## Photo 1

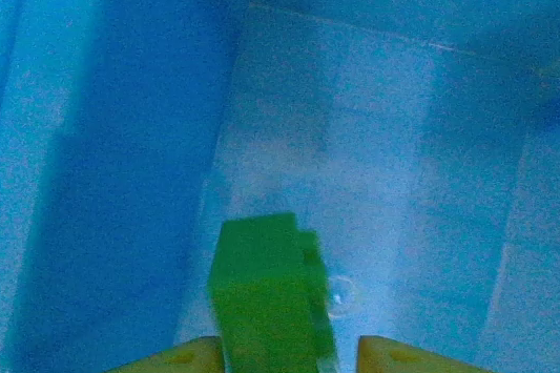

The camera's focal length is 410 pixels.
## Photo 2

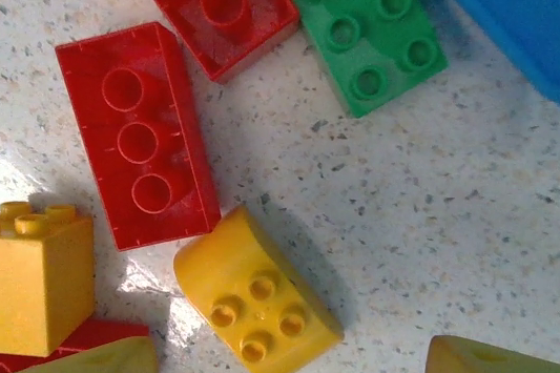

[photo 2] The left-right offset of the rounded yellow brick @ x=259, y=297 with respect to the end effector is 0.4 inches left.
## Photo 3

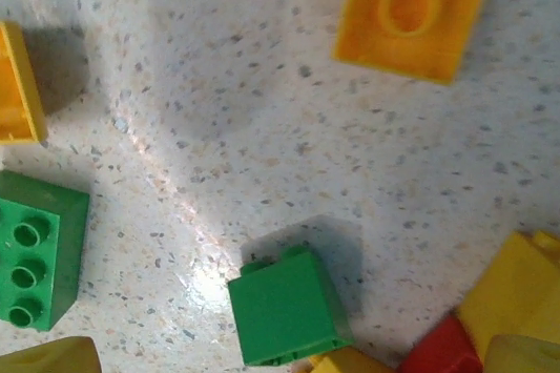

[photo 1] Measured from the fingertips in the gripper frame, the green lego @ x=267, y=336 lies 0.2 inches left, 0.7 inches up and 0.5 inches back.
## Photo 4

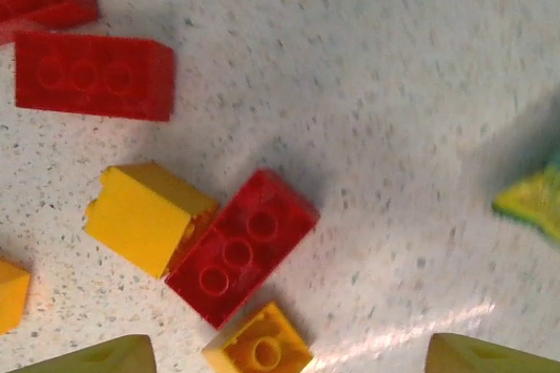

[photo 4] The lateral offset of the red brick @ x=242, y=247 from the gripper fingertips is 0.7 inches left.
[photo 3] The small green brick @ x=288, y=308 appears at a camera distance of 5.2 inches.
